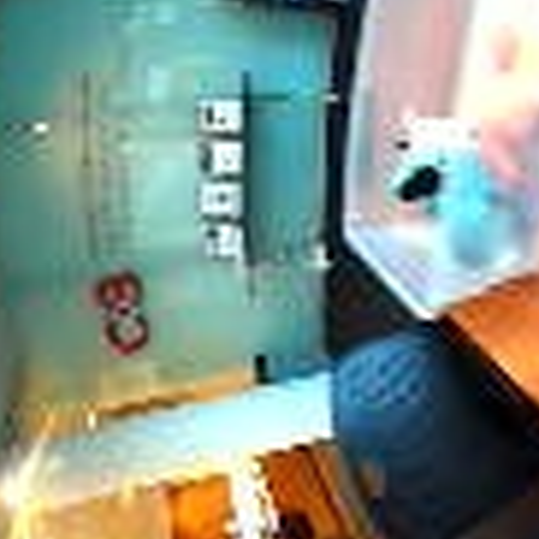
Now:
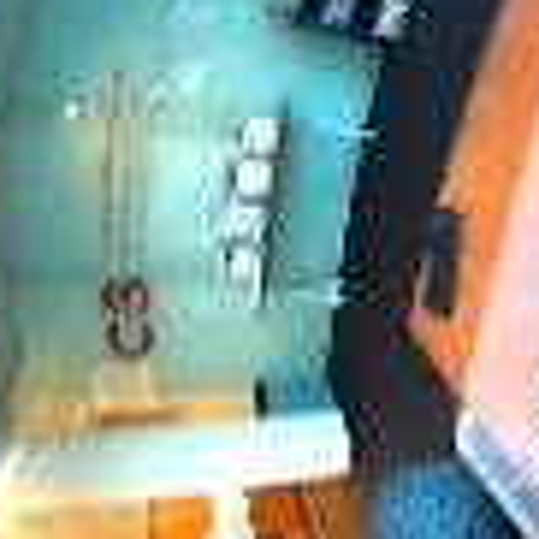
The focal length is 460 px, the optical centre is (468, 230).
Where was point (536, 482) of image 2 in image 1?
[403, 271]
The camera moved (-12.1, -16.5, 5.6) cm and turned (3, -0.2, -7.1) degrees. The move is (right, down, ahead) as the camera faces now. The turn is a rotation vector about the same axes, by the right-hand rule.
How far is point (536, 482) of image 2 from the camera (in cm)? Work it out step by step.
In image 1: (403, 271)
Lens distortion: too large to triangulate
Depth by eye ≈ 36.1 cm
